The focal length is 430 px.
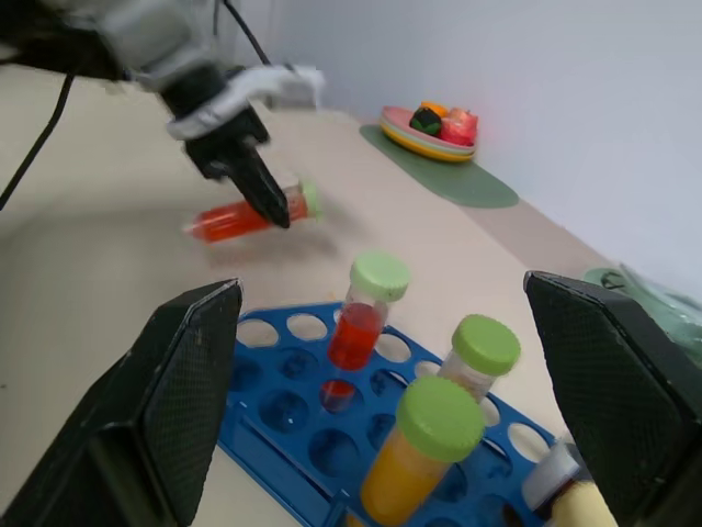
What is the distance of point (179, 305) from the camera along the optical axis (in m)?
0.08

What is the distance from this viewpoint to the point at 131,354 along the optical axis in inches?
2.57

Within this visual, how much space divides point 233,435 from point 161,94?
226mm

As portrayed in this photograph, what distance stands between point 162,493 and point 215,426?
1.9cm

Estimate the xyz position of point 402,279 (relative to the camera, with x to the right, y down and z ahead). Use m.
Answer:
(0.031, 0.010, 0.245)

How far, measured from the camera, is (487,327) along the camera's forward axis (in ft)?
0.76

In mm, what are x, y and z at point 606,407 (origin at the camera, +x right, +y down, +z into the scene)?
(43, 24, 71)

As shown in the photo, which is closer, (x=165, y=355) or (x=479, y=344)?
(x=165, y=355)

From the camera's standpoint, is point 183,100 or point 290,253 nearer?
point 183,100

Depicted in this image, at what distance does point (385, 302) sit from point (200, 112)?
0.591ft

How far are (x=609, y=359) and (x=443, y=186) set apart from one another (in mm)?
658

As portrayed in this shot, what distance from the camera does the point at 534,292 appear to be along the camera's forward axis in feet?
0.32

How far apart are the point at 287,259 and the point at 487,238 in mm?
302

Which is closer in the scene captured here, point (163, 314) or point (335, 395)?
point (163, 314)

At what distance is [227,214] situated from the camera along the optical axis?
35.6 cm

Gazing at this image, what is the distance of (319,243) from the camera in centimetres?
46.1

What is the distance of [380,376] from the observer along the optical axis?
0.28 meters

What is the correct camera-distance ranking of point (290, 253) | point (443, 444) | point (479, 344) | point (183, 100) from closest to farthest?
point (443, 444), point (479, 344), point (183, 100), point (290, 253)

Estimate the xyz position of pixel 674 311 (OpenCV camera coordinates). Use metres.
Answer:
(0.342, 0.053, 0.451)

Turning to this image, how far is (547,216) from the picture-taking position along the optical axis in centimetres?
72.6

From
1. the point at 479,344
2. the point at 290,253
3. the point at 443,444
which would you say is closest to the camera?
the point at 443,444

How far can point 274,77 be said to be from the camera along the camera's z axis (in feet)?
0.97
